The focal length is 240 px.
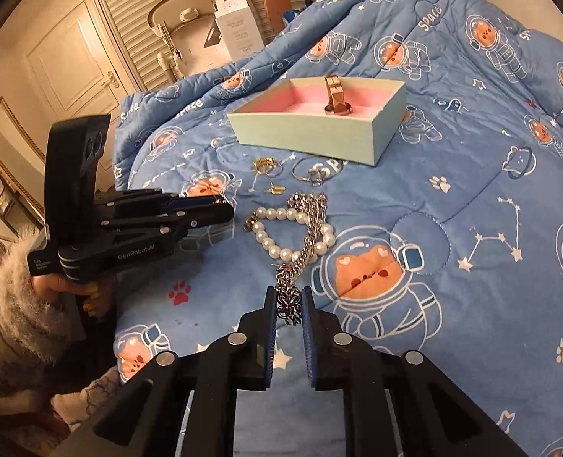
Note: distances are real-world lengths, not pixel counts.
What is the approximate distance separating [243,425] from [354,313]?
0.098 m

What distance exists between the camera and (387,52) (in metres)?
0.298

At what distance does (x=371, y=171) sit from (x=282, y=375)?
0.189m

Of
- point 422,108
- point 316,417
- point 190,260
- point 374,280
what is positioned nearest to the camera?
point 316,417

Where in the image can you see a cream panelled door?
(73,63)

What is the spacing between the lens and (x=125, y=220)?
14.5cm

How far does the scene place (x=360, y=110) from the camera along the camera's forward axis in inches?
11.78

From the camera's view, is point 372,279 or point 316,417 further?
point 372,279

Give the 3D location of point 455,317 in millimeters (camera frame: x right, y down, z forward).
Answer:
(108, 55, 109)

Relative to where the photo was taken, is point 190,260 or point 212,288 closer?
point 212,288

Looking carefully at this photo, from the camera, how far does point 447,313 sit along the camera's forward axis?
113 millimetres

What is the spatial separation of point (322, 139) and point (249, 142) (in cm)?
11.7

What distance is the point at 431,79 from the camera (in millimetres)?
278

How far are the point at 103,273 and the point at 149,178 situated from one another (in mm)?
251

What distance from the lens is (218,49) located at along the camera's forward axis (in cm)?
113.1

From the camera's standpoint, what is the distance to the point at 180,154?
349mm

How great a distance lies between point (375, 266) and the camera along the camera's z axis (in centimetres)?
15.2

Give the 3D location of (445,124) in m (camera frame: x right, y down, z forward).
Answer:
(0.214, -0.138, 0.230)
